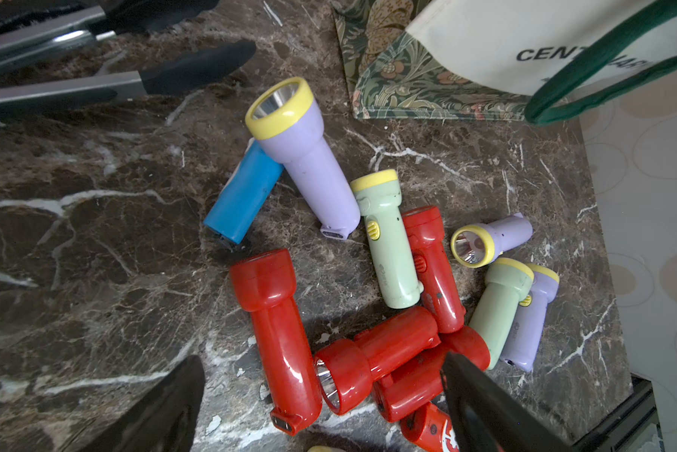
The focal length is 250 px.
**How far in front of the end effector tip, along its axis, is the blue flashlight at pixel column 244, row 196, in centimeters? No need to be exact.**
Around 11 cm.

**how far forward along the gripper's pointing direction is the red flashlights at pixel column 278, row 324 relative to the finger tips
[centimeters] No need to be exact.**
Around 7 cm.

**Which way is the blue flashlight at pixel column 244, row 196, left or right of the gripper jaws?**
Left.

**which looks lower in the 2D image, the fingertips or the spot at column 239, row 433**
The spot at column 239, row 433.

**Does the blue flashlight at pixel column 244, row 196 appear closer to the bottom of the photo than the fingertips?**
No.

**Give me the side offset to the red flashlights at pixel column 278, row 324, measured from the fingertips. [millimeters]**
32 mm to the left.

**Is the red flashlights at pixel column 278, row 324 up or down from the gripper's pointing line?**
Down.

